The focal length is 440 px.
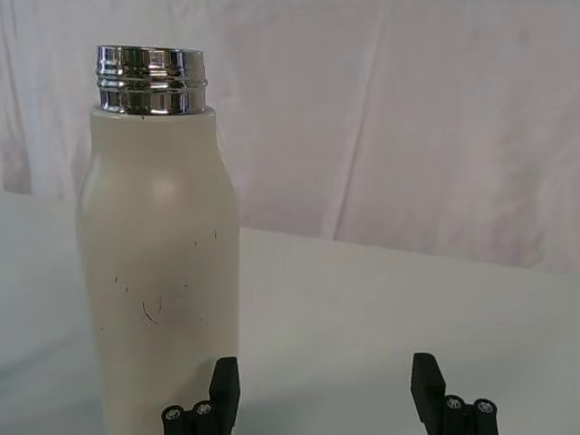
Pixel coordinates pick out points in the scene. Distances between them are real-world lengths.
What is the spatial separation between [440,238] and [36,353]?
1.547ft

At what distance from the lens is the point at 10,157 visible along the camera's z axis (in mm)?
714

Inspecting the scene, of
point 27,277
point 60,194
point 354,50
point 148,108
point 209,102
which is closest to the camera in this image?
point 148,108

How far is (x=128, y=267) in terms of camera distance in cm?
17.5

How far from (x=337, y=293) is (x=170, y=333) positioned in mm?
286

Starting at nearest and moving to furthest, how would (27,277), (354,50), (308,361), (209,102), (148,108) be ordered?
1. (148,108)
2. (308,361)
3. (27,277)
4. (354,50)
5. (209,102)

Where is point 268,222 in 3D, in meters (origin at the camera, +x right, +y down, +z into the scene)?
(-0.030, 0.007, 0.634)

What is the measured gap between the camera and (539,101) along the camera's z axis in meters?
0.495

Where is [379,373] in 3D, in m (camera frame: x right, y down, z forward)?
(0.071, 0.123, 0.338)

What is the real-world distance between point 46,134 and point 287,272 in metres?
0.458

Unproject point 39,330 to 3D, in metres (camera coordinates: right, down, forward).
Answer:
(-0.210, 0.095, 0.370)

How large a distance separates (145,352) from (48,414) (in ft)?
0.503

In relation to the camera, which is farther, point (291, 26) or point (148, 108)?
point (291, 26)

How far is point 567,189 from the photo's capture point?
518mm

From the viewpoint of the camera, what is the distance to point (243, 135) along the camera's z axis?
0.601 m

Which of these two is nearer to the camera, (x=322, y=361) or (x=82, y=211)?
(x=82, y=211)

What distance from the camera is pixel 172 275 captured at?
178mm

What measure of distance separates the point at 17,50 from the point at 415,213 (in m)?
0.612

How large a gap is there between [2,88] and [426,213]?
649mm

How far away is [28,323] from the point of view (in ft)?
1.241

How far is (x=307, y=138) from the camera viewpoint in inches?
22.79

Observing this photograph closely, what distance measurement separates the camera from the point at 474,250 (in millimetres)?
574
